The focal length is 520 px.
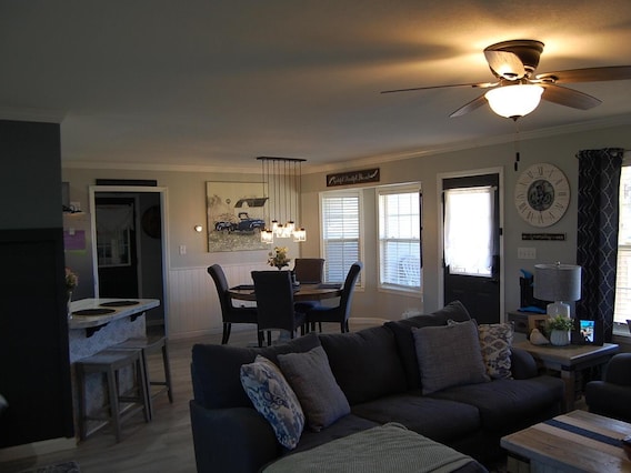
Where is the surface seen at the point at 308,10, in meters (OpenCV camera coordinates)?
(-0.03, -0.87, 1.99)

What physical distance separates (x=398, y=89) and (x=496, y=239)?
9.41ft

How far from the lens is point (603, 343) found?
406cm

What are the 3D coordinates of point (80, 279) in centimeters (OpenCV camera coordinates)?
(-288, 52, 631)

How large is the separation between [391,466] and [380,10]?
6.08 ft

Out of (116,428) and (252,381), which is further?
(116,428)

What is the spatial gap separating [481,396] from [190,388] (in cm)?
288

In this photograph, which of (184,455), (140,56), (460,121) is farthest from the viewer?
(460,121)

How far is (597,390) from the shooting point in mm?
3564

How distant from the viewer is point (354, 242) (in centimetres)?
781

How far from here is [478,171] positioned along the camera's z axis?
18.7 ft

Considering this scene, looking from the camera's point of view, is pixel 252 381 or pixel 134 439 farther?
pixel 134 439

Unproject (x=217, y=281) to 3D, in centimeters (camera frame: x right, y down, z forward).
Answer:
(-118, 54, 619)

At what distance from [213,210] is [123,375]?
3342 mm

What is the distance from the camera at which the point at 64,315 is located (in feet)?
11.9

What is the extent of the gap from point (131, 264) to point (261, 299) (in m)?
3.29

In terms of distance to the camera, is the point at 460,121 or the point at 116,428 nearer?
the point at 116,428

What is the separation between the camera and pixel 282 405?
2.52 m

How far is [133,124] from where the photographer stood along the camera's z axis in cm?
424

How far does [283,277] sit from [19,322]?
8.57ft

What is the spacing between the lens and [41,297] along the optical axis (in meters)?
3.59

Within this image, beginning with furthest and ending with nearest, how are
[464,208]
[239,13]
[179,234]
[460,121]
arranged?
[179,234] → [464,208] → [460,121] → [239,13]

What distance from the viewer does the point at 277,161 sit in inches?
286
